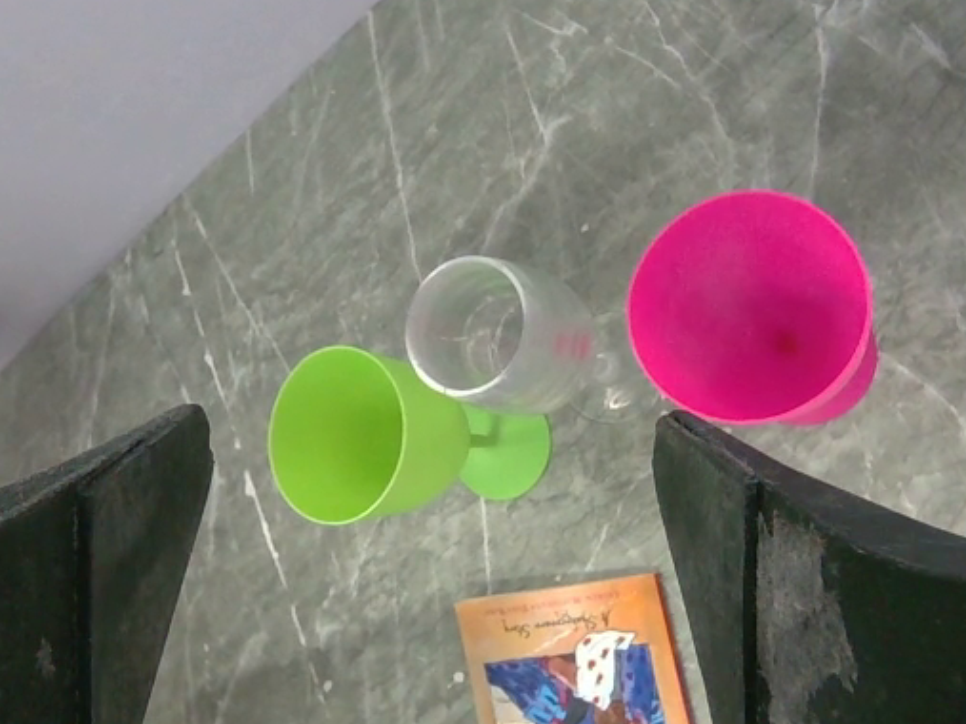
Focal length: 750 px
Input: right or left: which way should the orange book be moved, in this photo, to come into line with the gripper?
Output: left
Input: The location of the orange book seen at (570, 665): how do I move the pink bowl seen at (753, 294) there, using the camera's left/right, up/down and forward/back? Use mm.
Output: left by 63, then down by 212, then forward by 111
